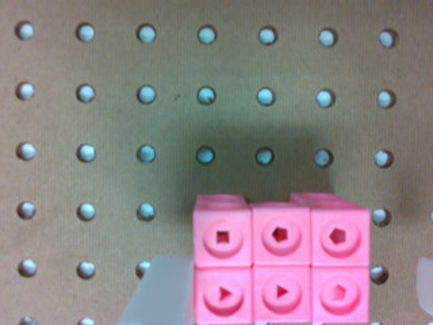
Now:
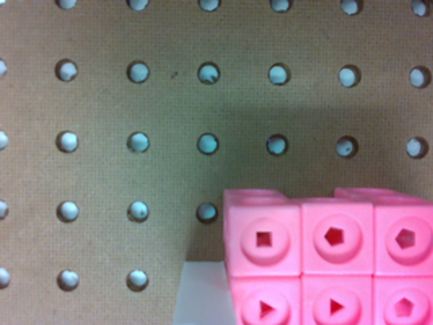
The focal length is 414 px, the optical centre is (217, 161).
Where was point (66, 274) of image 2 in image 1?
[85, 264]
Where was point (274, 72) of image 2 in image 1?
[261, 95]
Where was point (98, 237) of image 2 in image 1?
[111, 234]
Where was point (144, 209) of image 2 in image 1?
[151, 210]
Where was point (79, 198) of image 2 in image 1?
[95, 200]
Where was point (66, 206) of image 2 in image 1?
[85, 207]
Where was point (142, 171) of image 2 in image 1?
[149, 178]
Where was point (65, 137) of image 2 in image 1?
[84, 149]
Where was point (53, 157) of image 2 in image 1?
[74, 166]
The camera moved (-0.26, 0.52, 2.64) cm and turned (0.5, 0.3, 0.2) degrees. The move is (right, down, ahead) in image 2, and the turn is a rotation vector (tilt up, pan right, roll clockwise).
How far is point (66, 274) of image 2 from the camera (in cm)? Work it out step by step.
In image 1: (85, 264)
Lens distortion: small
Without the rotation = (85, 264) rotated by (-0.5, -0.3, -0.2) degrees = (83, 268)
Shift in x = 83 - 66 = 17 px
Pixels from centre = 83 - 217 = -134 px
Depth = (focal length * move right - pixels from centre * move ahead) / shift = (414 * (-0.26) - (-134) * 2.64) / 17 = (-107.64 - (-353.76)) / 17 = 246.12 / 17 = 14.5 cm
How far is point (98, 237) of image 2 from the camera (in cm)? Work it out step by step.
In image 1: (111, 234)
Lens distortion: small
Without the rotation = (111, 234) rotated by (-0.5, -0.3, -0.2) degrees = (109, 238)
Shift in x = 109 - 98 = 11 px
Pixels from centre = 109 - 217 = -108 px
Depth = (focal length * move right - pixels from centre * move ahead) / shift = (414 * (-0.26) - (-108) * 2.64) / 11 = (-107.64 - (-285.12)) / 11 = 177.48 / 11 = 16.1 cm
